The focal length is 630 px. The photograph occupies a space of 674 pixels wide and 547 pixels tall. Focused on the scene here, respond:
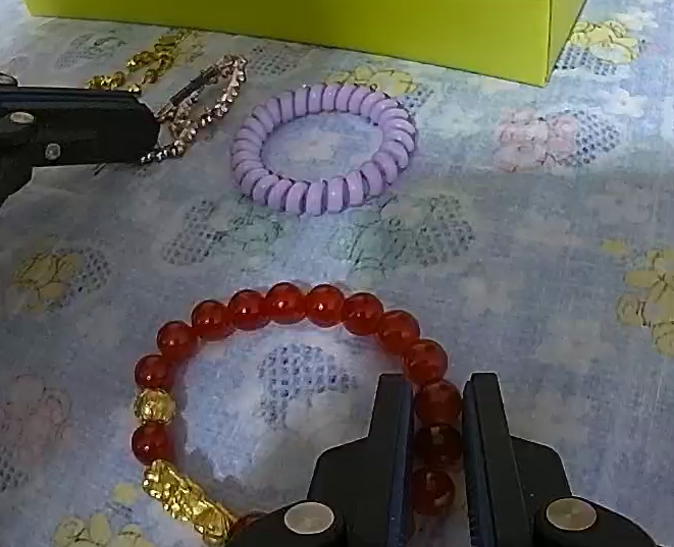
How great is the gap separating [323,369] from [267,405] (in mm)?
15

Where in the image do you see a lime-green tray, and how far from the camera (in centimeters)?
[334, 18], 19.8 centimeters

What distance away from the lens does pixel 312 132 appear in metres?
0.187

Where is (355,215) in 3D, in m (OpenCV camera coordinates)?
(0.005, -0.015, 0.164)

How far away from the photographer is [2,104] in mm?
156

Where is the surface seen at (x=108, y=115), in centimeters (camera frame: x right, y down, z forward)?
(-7.0, -4.6, 17.6)

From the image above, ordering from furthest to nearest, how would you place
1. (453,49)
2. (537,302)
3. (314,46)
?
(314,46) → (453,49) → (537,302)

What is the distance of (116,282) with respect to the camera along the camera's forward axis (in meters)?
0.168

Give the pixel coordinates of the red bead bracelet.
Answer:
(273,329)

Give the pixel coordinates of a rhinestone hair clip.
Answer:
(207, 105)

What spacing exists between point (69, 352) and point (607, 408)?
0.437ft

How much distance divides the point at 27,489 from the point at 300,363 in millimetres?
77

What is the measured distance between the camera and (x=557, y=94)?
177 millimetres

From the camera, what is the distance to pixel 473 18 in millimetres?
171

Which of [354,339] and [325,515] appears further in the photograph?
[354,339]

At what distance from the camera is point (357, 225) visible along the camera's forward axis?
0.162m

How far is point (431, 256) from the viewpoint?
152mm

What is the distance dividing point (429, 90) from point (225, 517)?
0.137 meters

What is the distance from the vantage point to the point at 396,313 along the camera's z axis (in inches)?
5.44

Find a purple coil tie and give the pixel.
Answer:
(324,151)
